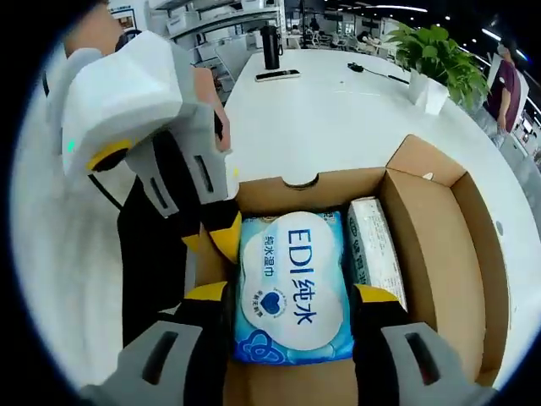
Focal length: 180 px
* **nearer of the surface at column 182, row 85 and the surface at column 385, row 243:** the surface at column 182, row 85
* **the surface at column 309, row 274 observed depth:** 12.2cm
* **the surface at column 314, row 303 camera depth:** 11.0cm
